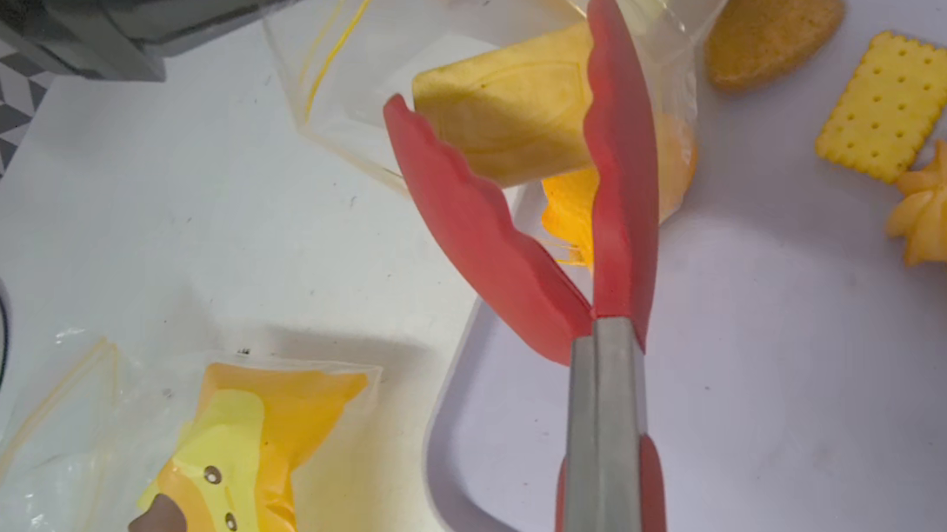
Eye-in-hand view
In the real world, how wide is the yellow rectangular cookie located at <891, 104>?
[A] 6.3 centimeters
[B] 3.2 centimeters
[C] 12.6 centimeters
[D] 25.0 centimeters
B
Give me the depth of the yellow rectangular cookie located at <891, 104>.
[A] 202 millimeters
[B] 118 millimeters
A
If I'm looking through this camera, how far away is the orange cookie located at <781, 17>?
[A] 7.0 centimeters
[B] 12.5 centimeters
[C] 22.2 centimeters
C
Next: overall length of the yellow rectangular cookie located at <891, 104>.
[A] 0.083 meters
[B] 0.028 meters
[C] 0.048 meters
C
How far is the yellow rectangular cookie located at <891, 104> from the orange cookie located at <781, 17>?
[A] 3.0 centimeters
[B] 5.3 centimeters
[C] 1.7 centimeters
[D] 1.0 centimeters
B
